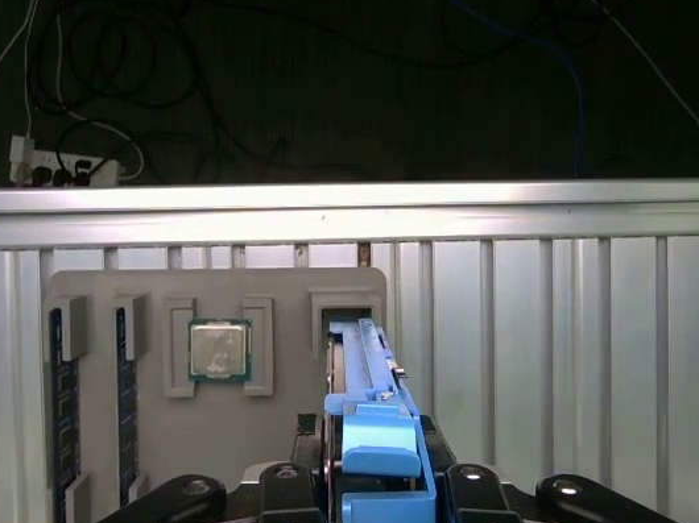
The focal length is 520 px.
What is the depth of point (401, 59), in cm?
116.7
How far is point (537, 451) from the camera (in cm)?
34.4
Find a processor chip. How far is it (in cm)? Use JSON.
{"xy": [218, 343], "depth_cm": 31.0}
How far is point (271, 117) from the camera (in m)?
1.156
